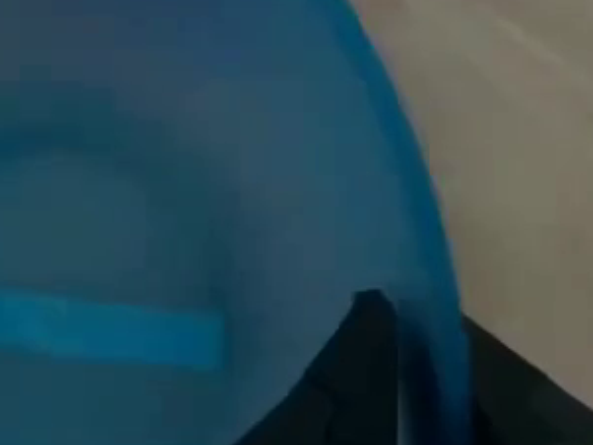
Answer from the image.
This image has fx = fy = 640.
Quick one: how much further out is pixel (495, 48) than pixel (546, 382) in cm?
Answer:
Approximately 6.9 cm
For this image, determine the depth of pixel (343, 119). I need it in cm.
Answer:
Approximately 14.2 cm
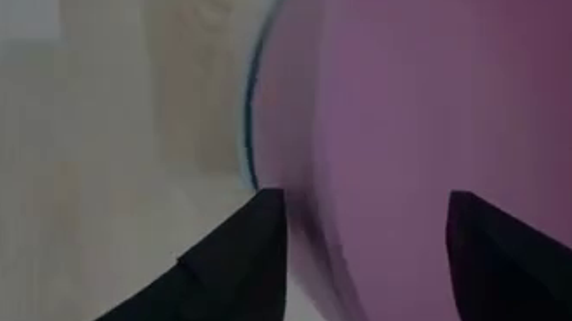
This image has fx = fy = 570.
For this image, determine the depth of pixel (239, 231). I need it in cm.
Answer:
Approximately 8.5 cm
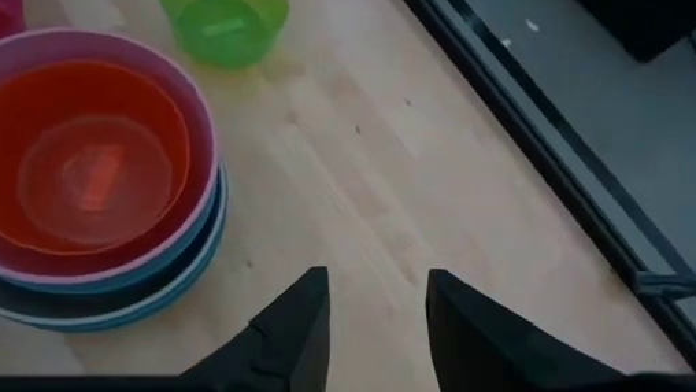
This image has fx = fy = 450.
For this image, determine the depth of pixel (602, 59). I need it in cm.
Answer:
Approximately 179.5 cm
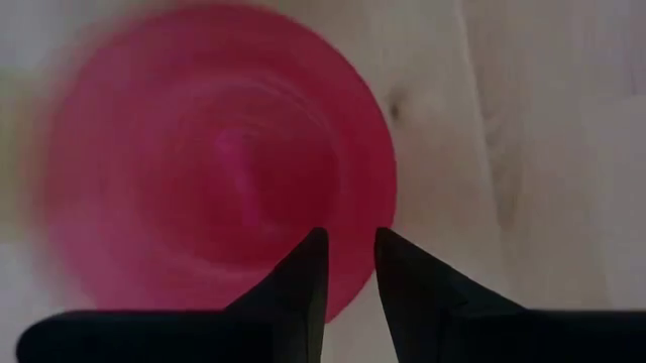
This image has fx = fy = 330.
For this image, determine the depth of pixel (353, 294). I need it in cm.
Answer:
Approximately 16.2 cm
